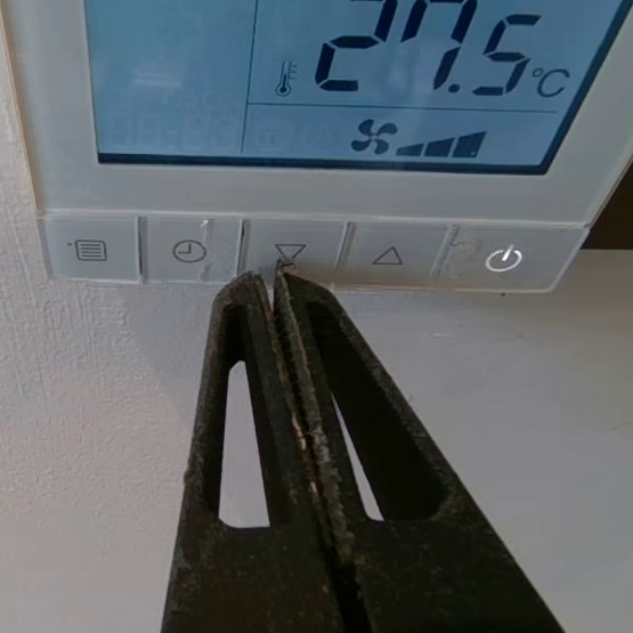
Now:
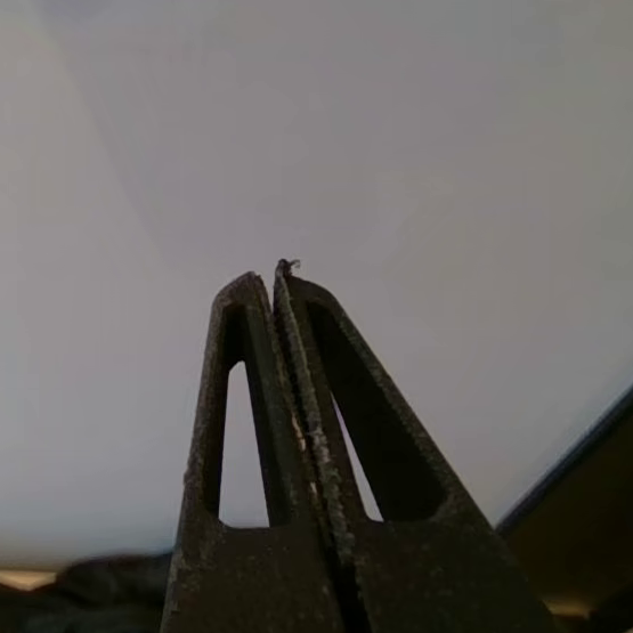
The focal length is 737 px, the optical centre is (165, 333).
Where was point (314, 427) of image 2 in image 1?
on the gripper
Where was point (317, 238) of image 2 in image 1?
hidden
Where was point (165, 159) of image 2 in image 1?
hidden
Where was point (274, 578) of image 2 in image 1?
on the gripper
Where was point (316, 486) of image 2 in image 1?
on the gripper
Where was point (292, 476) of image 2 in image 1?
on the gripper
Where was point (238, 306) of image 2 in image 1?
on the gripper
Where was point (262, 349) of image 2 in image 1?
on the gripper
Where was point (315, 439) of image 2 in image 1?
on the gripper
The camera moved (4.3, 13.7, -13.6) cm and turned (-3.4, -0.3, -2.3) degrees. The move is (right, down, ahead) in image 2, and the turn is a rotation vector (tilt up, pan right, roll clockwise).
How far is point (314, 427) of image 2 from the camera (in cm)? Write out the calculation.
In image 1: it moves with the camera, so can't triangulate
Depth ≈ 9.6 cm
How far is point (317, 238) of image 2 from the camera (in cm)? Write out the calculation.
In image 1: hidden, so can't triangulate
Depth ≈ 43.5 cm
